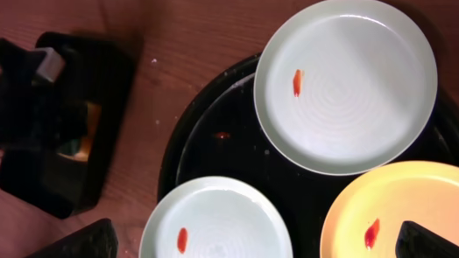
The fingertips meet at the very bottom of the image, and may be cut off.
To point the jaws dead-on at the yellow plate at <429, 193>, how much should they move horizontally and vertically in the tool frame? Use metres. 0.171 metres to the right / 0.090 metres down
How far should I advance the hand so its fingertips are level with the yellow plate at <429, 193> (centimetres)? 15.9 centimetres
